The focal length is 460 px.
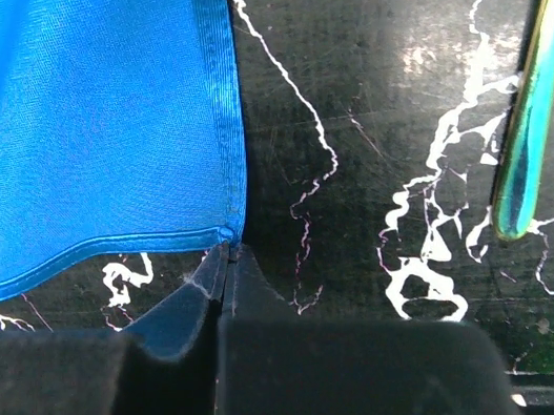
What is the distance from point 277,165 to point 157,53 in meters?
0.047

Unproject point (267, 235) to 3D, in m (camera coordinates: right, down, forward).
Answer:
(-0.003, 0.009, 0.153)

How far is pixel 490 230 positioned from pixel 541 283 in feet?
0.087

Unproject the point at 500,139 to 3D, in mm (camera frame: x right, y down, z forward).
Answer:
(61, -19, 126)

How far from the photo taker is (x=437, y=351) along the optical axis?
0.033m

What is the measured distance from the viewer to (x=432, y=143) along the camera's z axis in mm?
129

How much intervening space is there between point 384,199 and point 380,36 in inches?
1.88

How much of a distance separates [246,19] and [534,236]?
0.105 metres

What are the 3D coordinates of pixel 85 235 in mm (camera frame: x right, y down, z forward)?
(-69, 10, 159)

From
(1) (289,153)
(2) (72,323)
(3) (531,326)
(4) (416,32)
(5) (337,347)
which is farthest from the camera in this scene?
(2) (72,323)

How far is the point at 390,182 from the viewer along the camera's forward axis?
137 mm

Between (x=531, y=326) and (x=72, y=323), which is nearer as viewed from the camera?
(x=531, y=326)

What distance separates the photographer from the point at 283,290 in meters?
0.164

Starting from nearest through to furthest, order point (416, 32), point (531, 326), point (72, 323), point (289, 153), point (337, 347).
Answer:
point (337, 347)
point (416, 32)
point (289, 153)
point (531, 326)
point (72, 323)

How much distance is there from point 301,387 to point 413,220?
0.389 feet

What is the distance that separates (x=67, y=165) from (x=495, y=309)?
0.150 m

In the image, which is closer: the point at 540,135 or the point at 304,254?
the point at 540,135

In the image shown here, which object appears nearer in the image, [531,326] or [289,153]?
[289,153]

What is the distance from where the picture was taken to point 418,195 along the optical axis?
0.453ft

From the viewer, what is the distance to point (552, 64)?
0.112 m

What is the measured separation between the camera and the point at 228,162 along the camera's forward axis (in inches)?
5.46

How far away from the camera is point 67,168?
0.147 meters

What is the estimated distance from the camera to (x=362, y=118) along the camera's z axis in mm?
128
